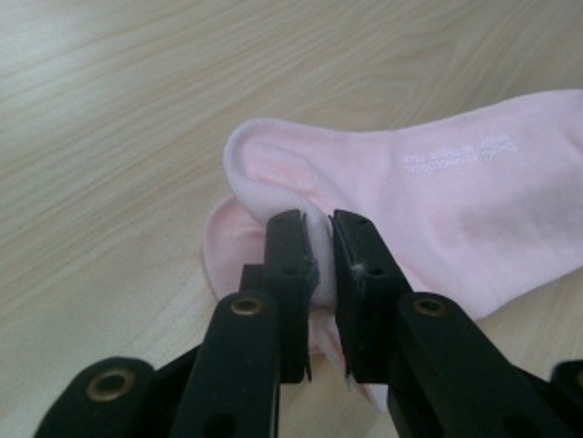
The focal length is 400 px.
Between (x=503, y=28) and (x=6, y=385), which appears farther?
(x=503, y=28)

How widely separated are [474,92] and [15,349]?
0.284 meters

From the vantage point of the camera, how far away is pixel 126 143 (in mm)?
184

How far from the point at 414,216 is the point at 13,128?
0.177 m

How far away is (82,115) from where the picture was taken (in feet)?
0.609

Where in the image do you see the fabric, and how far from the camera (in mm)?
[474,199], 153 mm

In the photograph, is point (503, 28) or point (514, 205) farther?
point (503, 28)

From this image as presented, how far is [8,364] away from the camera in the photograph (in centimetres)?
13.0

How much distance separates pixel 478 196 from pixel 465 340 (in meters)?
0.104

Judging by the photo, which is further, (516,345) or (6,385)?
(516,345)

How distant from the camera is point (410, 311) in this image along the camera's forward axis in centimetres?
7.0

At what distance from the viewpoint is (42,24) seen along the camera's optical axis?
209 millimetres

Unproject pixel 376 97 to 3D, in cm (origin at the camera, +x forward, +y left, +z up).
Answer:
(23.9, -5.1, 7.3)

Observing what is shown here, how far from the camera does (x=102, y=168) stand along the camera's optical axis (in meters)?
0.175

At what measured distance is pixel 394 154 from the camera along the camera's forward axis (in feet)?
0.519

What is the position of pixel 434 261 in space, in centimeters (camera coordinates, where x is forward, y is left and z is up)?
(14.3, -5.1, -1.5)

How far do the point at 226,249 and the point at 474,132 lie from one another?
0.380 feet

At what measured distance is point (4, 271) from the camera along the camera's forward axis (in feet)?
0.474
